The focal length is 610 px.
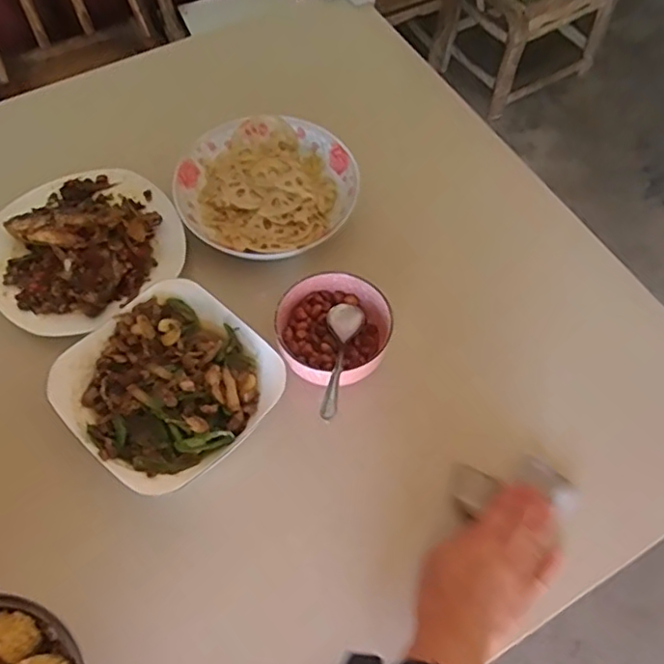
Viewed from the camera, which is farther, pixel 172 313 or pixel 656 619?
pixel 656 619

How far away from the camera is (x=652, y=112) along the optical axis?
179.8cm

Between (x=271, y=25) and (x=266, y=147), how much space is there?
29.8cm

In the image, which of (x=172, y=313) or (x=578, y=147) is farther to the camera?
(x=578, y=147)

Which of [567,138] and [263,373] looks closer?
[263,373]

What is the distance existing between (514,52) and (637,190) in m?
0.494

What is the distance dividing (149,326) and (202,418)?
11.3 centimetres

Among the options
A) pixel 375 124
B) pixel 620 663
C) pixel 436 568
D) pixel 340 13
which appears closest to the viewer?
pixel 436 568

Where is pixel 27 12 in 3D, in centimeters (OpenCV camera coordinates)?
(-65.9, -68.9, 135.6)

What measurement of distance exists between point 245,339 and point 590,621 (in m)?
0.927

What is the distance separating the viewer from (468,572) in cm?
44.2

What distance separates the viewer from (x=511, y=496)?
1.657 ft

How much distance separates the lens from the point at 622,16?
6.745 ft

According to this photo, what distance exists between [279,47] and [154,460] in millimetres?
644

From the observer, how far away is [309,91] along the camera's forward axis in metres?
0.948

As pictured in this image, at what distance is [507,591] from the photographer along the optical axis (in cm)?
45.5

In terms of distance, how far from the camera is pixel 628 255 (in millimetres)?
1542

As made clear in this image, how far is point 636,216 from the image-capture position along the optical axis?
1.621 m

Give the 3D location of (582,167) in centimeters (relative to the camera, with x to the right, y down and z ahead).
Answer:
(69.7, -45.6, 171.7)

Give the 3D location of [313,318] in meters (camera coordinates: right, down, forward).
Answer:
(-0.019, -0.012, 0.590)

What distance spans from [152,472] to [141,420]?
53 millimetres

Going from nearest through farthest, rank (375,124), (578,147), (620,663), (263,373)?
(263,373), (375,124), (620,663), (578,147)

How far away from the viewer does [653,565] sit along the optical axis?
3.737ft
